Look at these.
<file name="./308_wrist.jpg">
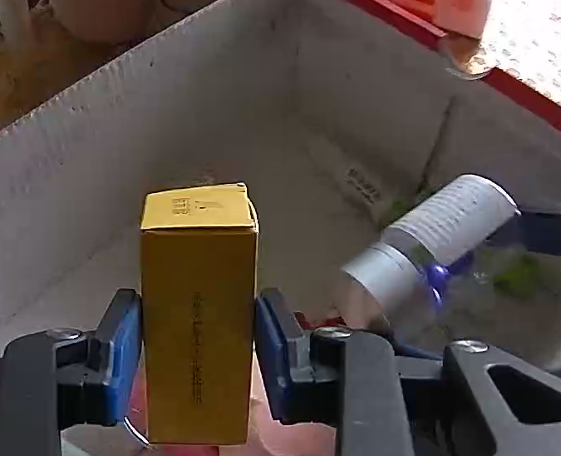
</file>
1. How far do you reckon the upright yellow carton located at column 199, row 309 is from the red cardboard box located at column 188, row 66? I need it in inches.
6.2
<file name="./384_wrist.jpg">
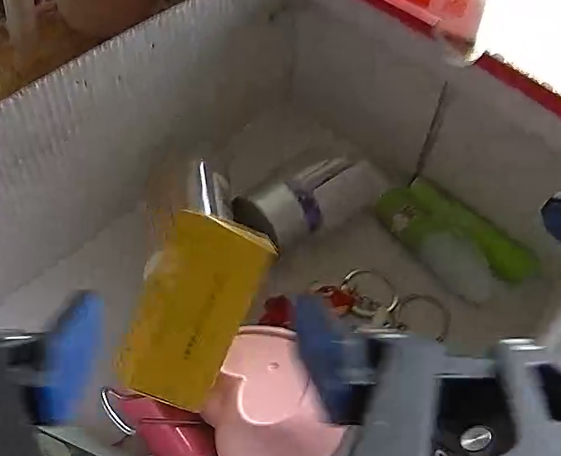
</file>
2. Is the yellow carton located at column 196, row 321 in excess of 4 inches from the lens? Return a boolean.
True
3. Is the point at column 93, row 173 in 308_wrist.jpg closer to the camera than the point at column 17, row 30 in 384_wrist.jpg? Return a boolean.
True
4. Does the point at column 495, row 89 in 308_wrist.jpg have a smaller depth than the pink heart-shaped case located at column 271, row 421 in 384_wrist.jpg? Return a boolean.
False
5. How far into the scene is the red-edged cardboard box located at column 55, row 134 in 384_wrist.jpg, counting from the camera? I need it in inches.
9.6
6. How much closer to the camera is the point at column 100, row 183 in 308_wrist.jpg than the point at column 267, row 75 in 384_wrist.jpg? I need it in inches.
2.7
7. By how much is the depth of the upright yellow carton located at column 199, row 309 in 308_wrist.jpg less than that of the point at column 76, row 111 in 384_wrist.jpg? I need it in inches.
3.8
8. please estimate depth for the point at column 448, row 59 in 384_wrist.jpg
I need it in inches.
11.0
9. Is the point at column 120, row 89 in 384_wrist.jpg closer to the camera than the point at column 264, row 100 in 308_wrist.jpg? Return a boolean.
True
